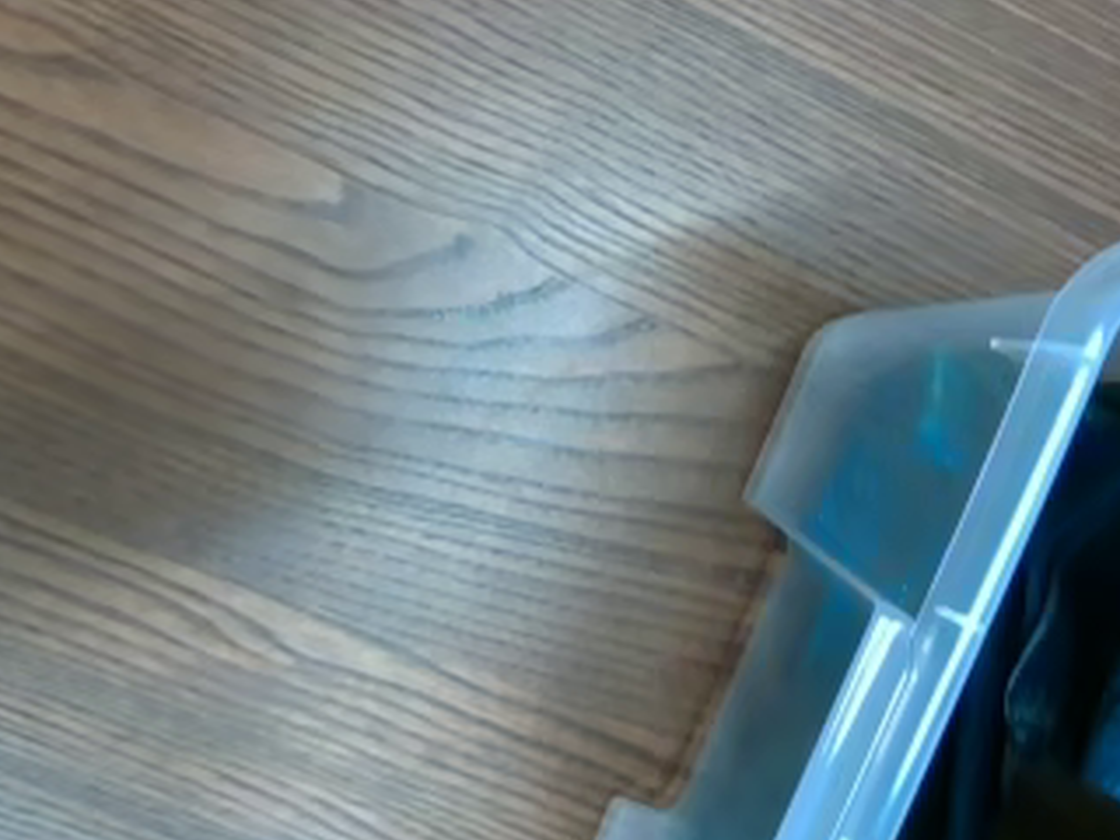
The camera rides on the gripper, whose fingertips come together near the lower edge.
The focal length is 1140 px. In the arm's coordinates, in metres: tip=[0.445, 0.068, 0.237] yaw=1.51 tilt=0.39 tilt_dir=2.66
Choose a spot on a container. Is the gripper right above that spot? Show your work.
Container: at (939, 390)
Where the gripper would land: (296, 440)
Gap right in the picture ≈ 0.150 m
Gap up in the picture ≈ 0.021 m
Picture right, in the arm's axes = (cos(yaw), sin(yaw)) = (cos(1.51), sin(1.51)) = (0.061, 0.998)
Picture up, in the arm's axes = (-sin(yaw), cos(yaw)) = (-0.998, 0.061)
Move = gap right × picture right + gap up × picture up = 0.150 × (0.061, 0.998) + 0.021 × (-0.998, 0.061) = (-0.012, 0.151) m
New position = tip + move = (0.445, 0.068) + (-0.012, 0.151) = (0.433, 0.219) m
Distance to move = √((-0.012)² + 0.151²) = 0.151 m
Lined up (within 0.02 m)? 0.151 ≥ 0.02, so no
